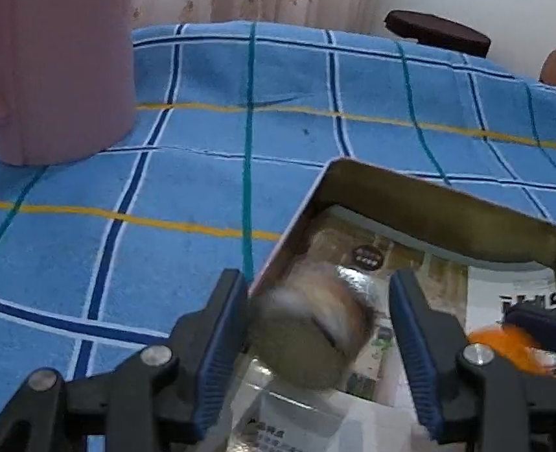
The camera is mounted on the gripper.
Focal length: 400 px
Question: Depth reading at the spot at pixel (382, 106)?
Answer: Maybe 35.3 centimetres.

Question: Depth reading at the spot at pixel (509, 76)?
Answer: Maybe 36.8 centimetres.

Question: Depth reading at the spot at pixel (139, 369)?
Answer: Maybe 7.6 centimetres.

Question: Depth reading at the spot at pixel (207, 122)?
Answer: Maybe 32.0 centimetres.

Question: Depth reading at the spot at pixel (500, 45)?
Answer: Maybe 198.3 centimetres.

Question: Depth reading at the spot at pixel (420, 17)?
Answer: Maybe 192.3 centimetres.

Question: What's the camera depth reading for the spot at pixel (480, 5)?
Answer: Its depth is about 192.0 centimetres.

Question: The spot at pixel (420, 17) is how far from the spot at pixel (139, 369)?
Answer: Around 236.0 centimetres, point to point.

